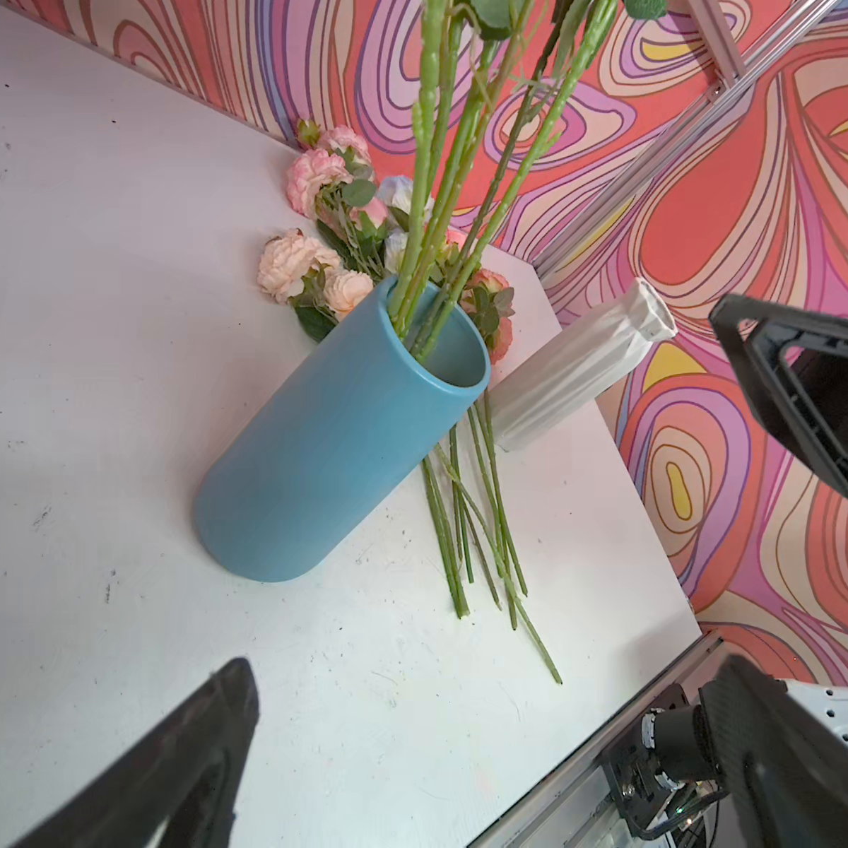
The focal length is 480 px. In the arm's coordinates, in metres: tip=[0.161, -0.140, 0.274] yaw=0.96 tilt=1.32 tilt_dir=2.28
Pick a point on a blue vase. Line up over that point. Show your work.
Blue vase: pixel (356, 416)
Going straight down, the gripper lands at: (121, 807)
Offset right in the image ≈ -0.001 m
Offset up in the image ≈ 0.126 m
Image right, in the arm's axes = (cos(yaw), sin(yaw)) = (cos(0.96), sin(0.96)) = (0.574, 0.819)
Image up, in the arm's axes = (-sin(yaw), cos(yaw)) = (-0.819, 0.574)
Move = offset right × image right + offset up × image up = -0.001 × (0.574, 0.819) + 0.126 × (-0.819, 0.574) = (-0.104, 0.072) m
New position = tip + move = (0.161, -0.140) + (-0.104, 0.072) = (0.057, -0.068) m
Distance to move = √((-0.104)² + 0.072²) = 0.126 m
Lined up before the move (within 0.02 m)? 0.126 ≥ 0.02, so no
